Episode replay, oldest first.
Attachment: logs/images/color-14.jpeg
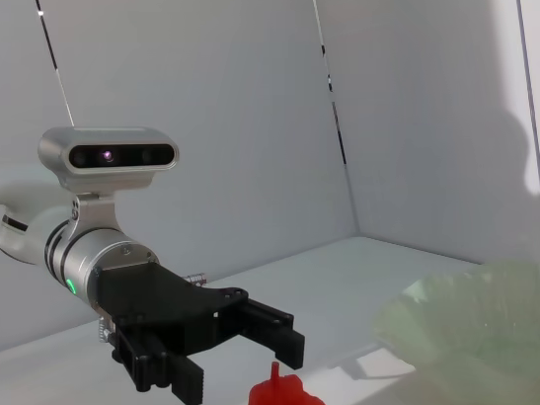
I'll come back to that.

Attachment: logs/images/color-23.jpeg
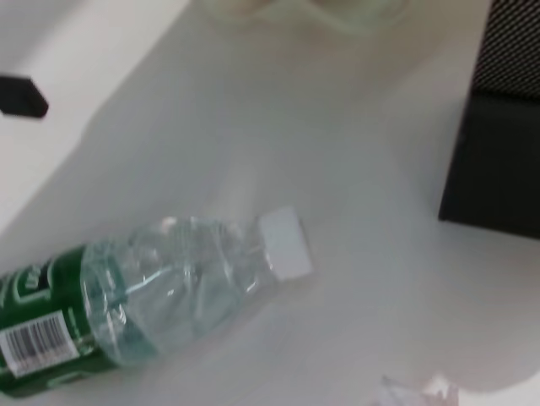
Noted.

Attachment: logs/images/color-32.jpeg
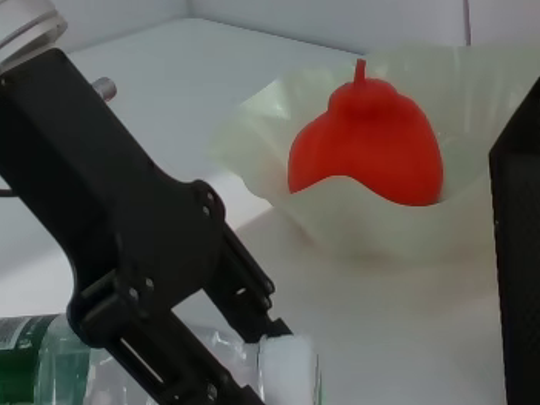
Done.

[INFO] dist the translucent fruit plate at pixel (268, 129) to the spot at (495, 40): 20.0 centimeters
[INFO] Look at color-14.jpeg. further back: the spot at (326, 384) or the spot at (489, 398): the spot at (326, 384)
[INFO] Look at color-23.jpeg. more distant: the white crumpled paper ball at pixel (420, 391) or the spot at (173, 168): the spot at (173, 168)
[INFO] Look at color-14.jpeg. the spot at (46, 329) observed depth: 85.2 centimeters
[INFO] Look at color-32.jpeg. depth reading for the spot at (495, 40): 65.1 centimeters
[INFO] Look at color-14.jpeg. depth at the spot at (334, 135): 98.6 centimeters
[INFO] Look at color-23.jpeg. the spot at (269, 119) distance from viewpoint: 29.7 centimeters
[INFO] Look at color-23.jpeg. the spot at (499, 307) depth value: 23.7 centimeters
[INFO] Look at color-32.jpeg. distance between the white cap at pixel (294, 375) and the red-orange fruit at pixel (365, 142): 17.9 centimeters
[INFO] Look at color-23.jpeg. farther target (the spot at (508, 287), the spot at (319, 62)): the spot at (319, 62)
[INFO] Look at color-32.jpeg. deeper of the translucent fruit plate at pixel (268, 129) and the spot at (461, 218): the translucent fruit plate at pixel (268, 129)
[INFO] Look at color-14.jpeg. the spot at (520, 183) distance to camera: 65.5 centimeters
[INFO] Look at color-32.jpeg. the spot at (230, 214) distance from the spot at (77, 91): 26.4 centimeters
